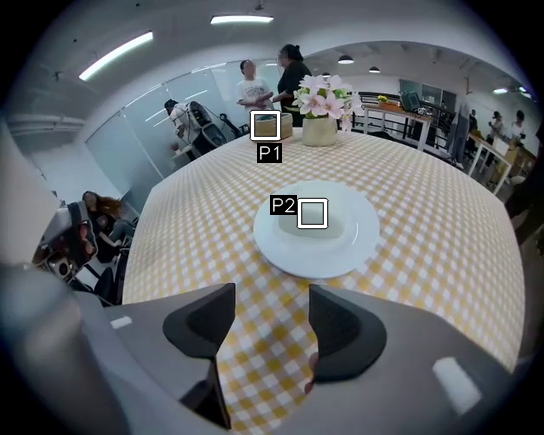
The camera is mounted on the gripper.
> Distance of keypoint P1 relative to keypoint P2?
Looks like 440 mm.
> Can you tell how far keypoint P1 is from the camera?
Close to 407 mm.
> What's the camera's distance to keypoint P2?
130 mm, roughly.
